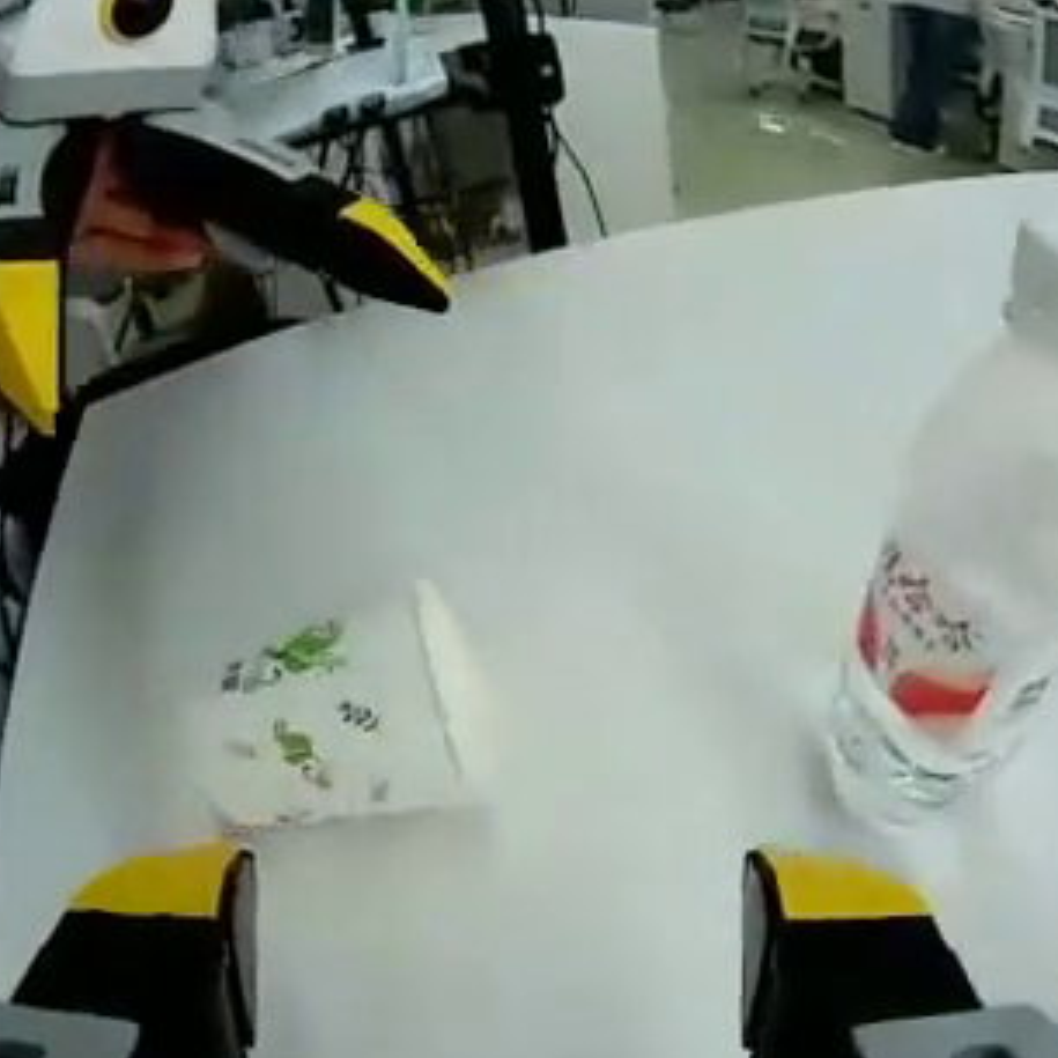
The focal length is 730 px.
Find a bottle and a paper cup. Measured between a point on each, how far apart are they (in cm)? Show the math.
Bottle: at (993, 567), depth ≈ 11.1 cm
Paper cup: at (355, 716), depth ≈ 18.9 cm
Difference across the image ≈ 13.5 cm
Depth difference = 18.9 - 11.1 = 7.8 cm
Straight-line distance = √(difference across the image² + depth difference²) = √(13.5² + 7.8²) = 15.6 cm
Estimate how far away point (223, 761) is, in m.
0.198
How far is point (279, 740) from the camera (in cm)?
19.3
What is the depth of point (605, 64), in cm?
168.0
